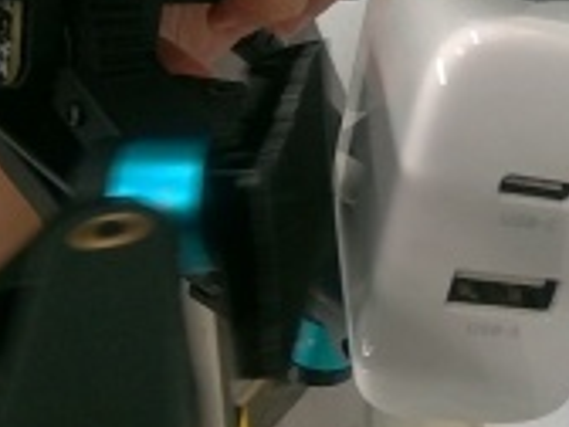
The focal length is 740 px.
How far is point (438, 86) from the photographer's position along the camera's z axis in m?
0.07

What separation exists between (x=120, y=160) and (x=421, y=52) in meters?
0.04

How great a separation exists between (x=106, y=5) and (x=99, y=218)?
85 millimetres

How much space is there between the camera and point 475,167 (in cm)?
7.6

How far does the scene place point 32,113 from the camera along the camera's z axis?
0.15 metres

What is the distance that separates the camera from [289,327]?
0.282 feet

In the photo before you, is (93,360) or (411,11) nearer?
(93,360)

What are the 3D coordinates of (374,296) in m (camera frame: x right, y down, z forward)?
(0.010, 0.009, 0.086)

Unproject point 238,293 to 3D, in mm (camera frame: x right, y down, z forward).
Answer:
(-4, 8, 83)

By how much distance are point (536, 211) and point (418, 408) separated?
0.096ft

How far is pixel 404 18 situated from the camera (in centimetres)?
8.8

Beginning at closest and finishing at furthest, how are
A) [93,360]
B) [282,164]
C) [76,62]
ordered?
[93,360], [282,164], [76,62]

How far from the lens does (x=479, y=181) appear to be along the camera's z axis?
7.7cm

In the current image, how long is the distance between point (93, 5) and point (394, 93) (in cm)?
8.2

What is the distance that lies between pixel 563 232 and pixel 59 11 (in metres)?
0.10

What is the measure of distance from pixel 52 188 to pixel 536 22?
0.351ft

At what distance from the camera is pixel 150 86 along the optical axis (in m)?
0.15

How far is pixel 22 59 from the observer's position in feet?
0.48

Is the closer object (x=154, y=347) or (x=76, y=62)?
(x=154, y=347)

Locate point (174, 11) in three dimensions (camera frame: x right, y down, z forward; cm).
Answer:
(-2.5, -4.8, 17.8)

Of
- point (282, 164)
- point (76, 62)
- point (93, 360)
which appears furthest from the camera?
point (76, 62)

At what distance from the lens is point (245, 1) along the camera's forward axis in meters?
0.17
